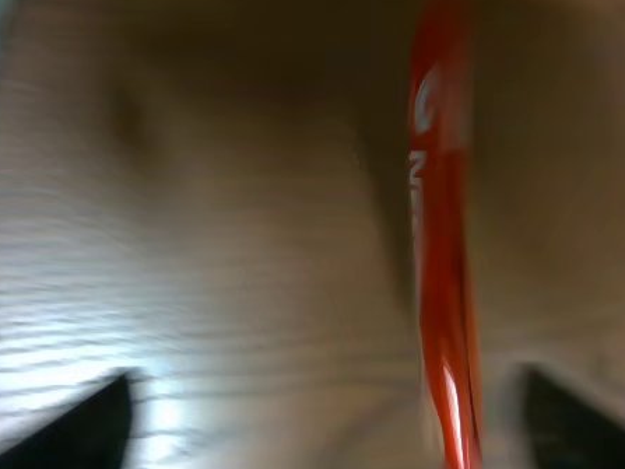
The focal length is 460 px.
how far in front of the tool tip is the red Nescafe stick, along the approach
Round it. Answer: Close to 0.12 m.
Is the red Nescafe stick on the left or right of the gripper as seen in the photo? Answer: The answer is right.
